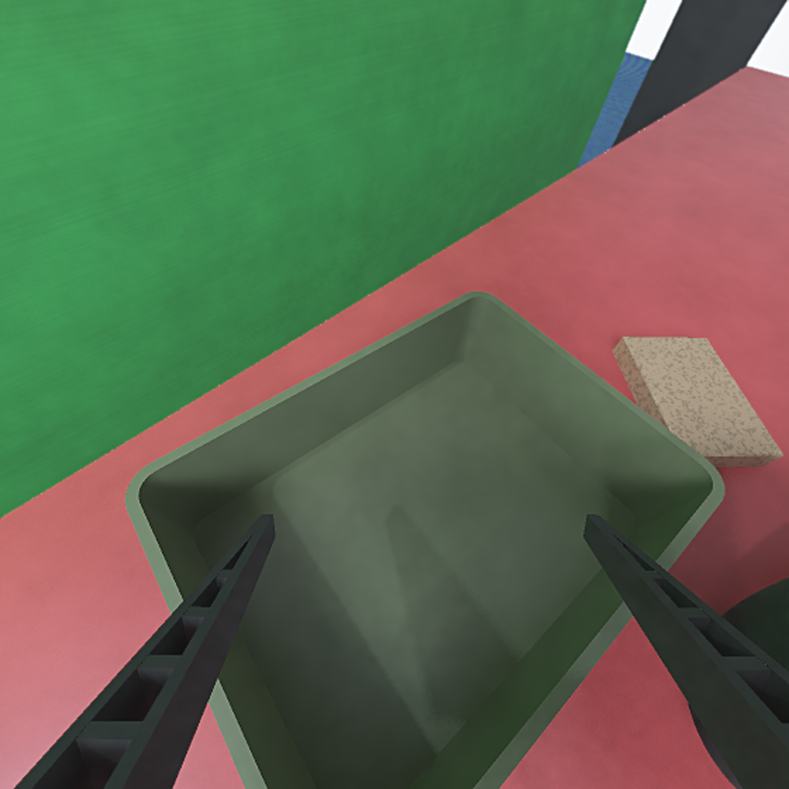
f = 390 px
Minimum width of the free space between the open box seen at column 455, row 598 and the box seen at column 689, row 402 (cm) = 3.5
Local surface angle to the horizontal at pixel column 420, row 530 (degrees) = 0
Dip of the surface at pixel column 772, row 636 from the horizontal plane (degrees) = 85
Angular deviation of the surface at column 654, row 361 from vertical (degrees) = 90
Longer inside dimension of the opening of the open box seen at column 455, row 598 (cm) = 16.8
